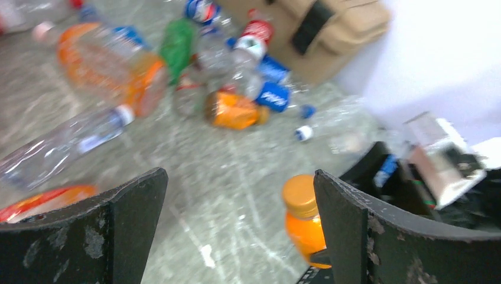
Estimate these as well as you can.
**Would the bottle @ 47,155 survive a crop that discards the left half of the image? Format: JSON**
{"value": "no"}

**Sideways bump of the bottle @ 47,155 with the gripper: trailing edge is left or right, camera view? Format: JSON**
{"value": "right"}

